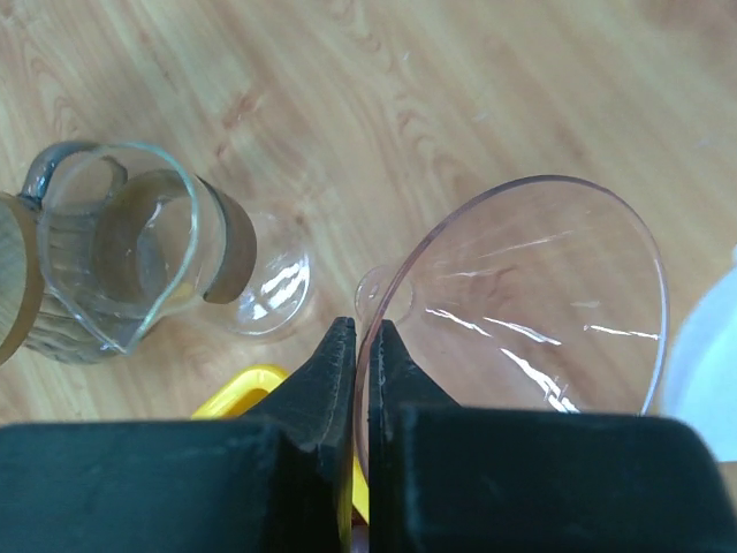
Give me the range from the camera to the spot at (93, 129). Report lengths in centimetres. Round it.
36 cm.
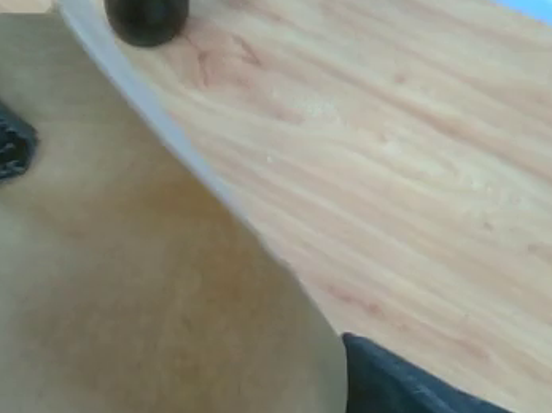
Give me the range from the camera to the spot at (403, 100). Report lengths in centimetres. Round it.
52 cm.
